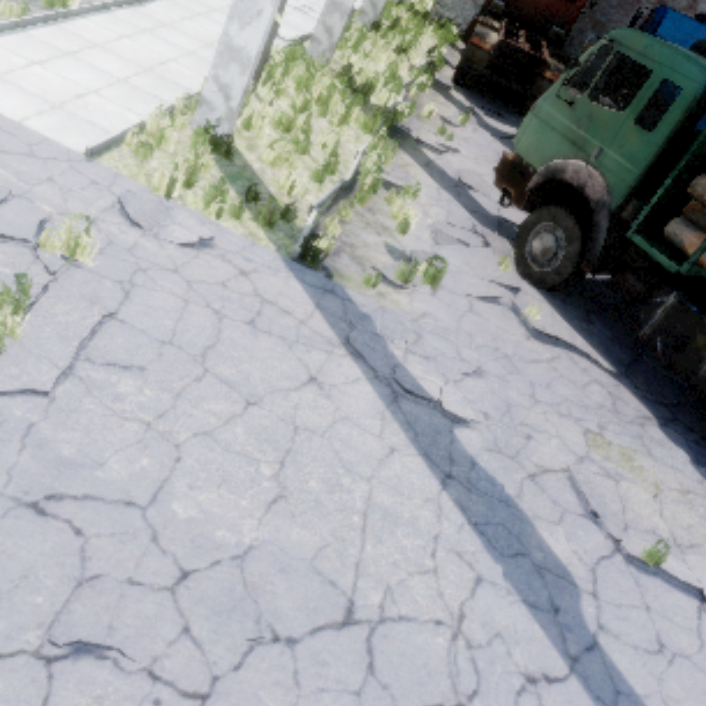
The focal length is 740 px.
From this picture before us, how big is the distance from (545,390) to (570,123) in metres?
4.23

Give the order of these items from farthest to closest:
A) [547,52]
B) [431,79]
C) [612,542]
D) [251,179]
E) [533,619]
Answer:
[547,52]
[431,79]
[251,179]
[612,542]
[533,619]

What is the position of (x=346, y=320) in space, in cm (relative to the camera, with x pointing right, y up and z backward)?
(-13, 40, -868)

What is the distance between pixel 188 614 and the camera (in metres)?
4.94

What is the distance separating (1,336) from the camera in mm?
5693

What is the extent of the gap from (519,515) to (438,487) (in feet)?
2.76

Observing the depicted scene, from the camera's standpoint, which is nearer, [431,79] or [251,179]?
[251,179]

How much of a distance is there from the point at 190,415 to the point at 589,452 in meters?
4.67

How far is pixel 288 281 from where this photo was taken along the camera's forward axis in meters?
8.81

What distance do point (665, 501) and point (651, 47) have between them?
19.3 ft

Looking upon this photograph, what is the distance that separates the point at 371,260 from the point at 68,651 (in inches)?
270

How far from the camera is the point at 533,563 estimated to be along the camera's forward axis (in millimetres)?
6883

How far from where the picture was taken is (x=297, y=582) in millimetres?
5547

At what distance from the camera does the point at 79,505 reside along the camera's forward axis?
516cm

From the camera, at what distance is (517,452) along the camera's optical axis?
812 centimetres

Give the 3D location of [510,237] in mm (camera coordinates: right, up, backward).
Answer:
(2609, 2022, -13032)

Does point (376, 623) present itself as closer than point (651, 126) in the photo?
Yes

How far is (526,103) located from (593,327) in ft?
36.7

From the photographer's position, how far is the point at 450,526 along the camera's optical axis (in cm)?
676

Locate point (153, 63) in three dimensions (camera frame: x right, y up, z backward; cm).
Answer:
(-361, 523, -1270)

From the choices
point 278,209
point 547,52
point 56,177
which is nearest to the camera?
point 56,177

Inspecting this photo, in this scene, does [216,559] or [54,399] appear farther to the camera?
[54,399]

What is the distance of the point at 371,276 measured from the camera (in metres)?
9.49
